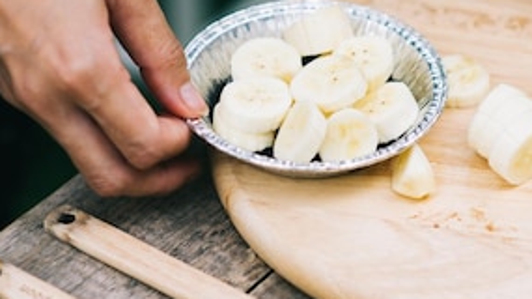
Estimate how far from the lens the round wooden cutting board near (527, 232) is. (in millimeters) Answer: The depth is 1004 mm.
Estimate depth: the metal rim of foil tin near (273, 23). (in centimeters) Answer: Roughly 110.4 cm.
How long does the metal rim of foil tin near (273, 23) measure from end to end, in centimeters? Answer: Estimated 13.1 cm.
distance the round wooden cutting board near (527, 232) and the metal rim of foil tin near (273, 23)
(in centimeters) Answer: About 19.2 cm.
